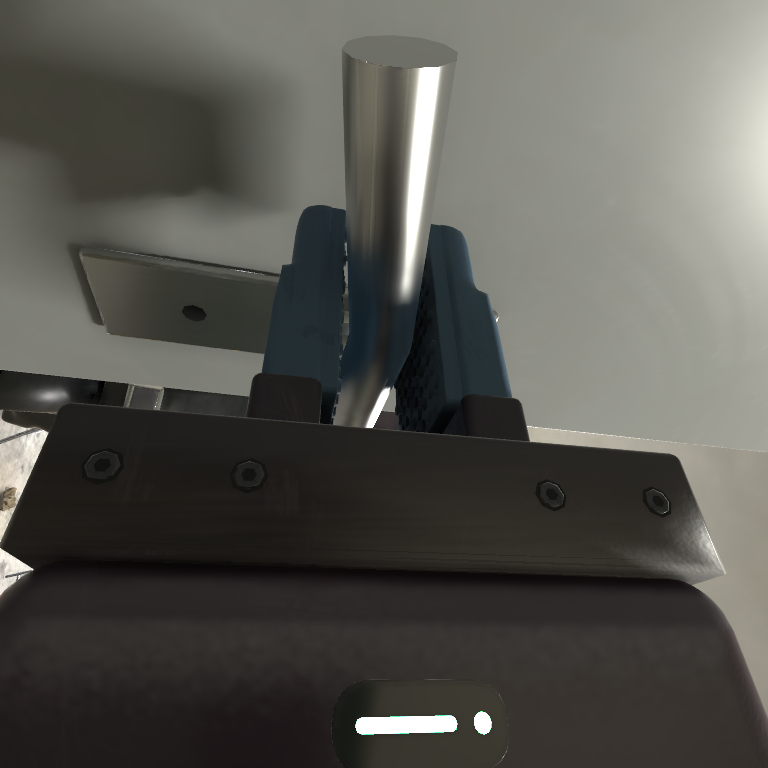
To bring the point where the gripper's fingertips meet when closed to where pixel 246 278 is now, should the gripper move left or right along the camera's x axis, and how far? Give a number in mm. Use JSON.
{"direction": "left", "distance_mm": 45}

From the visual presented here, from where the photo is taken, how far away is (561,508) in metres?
0.069

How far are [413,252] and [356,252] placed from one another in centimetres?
1.1

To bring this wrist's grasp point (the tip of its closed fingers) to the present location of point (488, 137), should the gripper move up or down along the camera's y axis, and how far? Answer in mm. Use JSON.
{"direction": "up", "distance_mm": 39}

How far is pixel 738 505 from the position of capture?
65.82 inches

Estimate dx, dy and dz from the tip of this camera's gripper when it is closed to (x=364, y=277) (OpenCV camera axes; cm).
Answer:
(-0.1, 0.9, -3.8)

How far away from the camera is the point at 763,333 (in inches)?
7.92

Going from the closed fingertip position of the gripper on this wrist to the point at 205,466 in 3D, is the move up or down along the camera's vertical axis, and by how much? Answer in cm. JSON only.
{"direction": "down", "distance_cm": 4.0}

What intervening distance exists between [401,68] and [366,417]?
82 mm

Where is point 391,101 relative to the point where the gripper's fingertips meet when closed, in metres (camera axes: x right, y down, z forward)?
(0.004, -0.010, -0.062)

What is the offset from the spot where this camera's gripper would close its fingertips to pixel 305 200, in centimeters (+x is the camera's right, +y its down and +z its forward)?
(-2.1, -2.7, 1.8)

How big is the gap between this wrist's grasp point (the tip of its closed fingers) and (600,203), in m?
0.079

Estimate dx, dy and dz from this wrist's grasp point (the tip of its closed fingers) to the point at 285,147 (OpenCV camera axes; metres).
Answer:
(-0.024, -0.036, 0.004)

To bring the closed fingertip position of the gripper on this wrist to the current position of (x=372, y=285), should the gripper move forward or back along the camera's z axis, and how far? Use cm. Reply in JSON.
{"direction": "back", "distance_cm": 3.7}

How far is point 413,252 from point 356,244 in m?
0.011

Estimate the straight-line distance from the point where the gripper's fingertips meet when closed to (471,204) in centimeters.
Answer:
4.5

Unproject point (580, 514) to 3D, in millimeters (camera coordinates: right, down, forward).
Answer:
(29, 19, 69)

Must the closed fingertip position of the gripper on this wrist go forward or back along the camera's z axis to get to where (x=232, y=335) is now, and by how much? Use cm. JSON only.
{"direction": "forward", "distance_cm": 6.0}

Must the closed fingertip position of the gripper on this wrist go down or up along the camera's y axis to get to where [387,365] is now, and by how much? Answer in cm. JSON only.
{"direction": "down", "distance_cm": 2.5}

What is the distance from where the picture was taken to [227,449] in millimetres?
64
